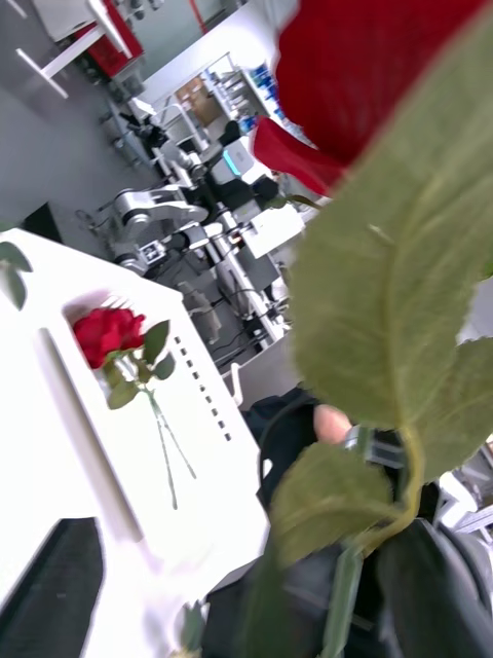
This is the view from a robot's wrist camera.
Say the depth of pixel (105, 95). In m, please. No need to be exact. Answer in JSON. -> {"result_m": 5.6}
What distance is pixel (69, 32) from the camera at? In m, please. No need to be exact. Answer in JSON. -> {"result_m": 4.4}
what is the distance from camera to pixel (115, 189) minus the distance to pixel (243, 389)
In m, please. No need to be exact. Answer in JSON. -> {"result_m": 2.3}
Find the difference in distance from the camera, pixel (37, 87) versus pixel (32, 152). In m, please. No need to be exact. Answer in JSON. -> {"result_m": 0.7}
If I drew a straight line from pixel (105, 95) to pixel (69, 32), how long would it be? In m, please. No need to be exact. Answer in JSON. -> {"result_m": 1.3}
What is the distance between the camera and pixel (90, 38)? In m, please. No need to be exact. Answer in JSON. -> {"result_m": 3.7}
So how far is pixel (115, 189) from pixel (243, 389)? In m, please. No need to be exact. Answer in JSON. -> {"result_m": 3.0}
